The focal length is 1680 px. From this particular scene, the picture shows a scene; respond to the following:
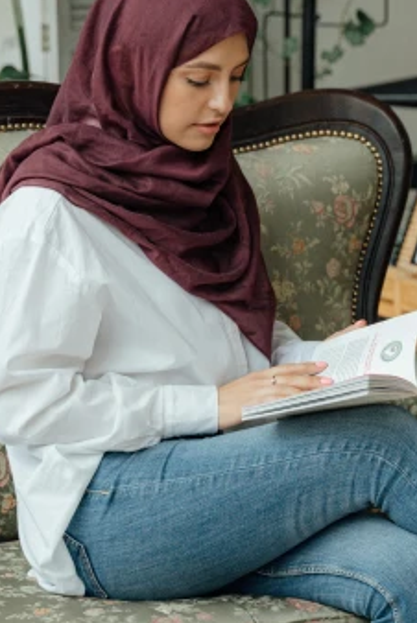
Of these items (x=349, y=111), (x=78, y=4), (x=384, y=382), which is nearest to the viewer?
(x=384, y=382)

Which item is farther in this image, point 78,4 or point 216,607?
point 78,4

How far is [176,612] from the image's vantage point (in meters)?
2.09

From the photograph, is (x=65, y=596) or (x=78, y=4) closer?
(x=65, y=596)

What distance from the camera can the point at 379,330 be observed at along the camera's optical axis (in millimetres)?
2203

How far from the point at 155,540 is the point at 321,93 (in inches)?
37.1

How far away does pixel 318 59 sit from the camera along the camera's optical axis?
212 inches

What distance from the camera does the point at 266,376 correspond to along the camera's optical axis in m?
2.20

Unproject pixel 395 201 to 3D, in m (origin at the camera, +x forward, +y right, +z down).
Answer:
(2.70, 0.30, -0.18)

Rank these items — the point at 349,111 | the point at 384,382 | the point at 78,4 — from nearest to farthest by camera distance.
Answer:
the point at 384,382, the point at 349,111, the point at 78,4

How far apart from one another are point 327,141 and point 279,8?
2.61 metres

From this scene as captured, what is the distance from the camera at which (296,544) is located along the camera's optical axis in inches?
85.5

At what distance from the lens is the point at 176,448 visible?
216 cm

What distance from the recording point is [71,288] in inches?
84.0

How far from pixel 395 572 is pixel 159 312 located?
48cm

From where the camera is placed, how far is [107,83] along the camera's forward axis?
7.49 feet

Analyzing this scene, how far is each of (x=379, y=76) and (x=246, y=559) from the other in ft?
11.8

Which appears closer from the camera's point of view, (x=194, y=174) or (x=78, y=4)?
(x=194, y=174)

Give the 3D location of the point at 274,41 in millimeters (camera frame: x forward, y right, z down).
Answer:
(5270, 206, -846)

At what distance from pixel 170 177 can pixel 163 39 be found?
193 millimetres

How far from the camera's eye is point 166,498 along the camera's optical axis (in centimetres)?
211

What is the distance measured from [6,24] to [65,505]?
9.54 feet

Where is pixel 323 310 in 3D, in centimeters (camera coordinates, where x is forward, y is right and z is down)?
(268, 18, 0)
